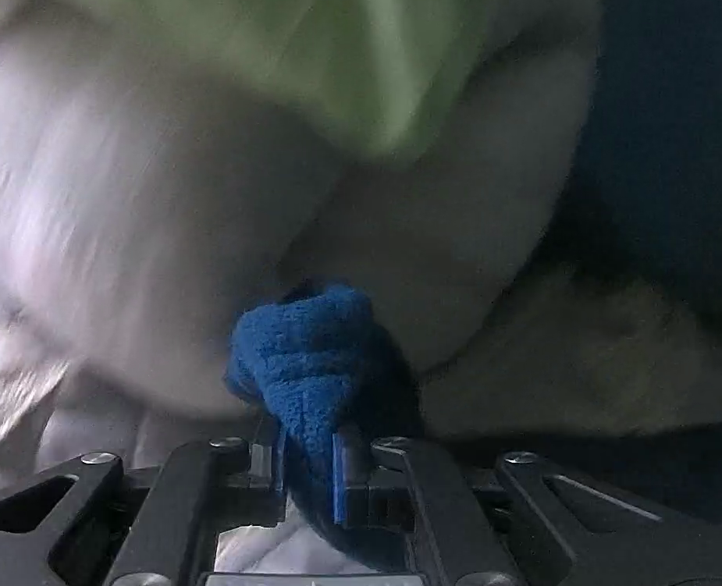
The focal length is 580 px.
- Estimate the distance between the camera and the surface at (417,505).
- 3.2 in from the camera.
- Checking: how far is the surface at (602,505) from my camera right now?
- The surface at (602,505) sits about 3.2 in away.
- Could you estimate how far the surface at (17,541) is from the camera?
- Roughly 2.4 in from the viewpoint.
- The surface at (602,505) is how far from the surface at (703,115)?
- roughly 15.1 in
- How much farther off is the surface at (703,115) than the surface at (412,333)?
- Around 2.4 in, I think.
